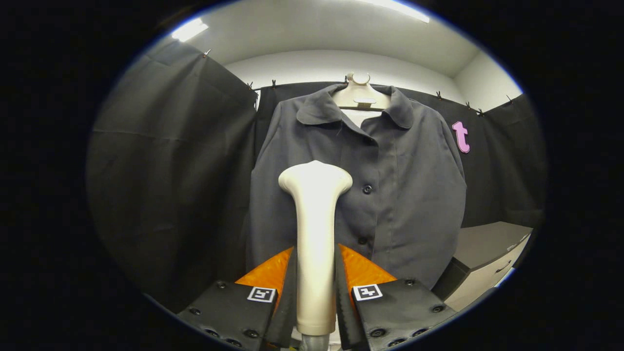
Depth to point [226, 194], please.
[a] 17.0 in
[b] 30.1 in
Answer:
[b] 30.1 in
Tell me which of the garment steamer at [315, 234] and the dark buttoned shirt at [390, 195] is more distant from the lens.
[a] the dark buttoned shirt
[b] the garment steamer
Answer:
[a] the dark buttoned shirt
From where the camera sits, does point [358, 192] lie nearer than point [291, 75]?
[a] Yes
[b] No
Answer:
[a] Yes
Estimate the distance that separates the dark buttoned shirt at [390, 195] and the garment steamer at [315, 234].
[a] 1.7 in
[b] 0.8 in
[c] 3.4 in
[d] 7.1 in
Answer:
[d] 7.1 in
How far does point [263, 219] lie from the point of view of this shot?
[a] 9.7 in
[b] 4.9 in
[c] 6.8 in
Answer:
[a] 9.7 in
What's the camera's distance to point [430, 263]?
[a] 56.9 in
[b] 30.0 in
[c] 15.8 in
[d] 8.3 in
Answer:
[d] 8.3 in
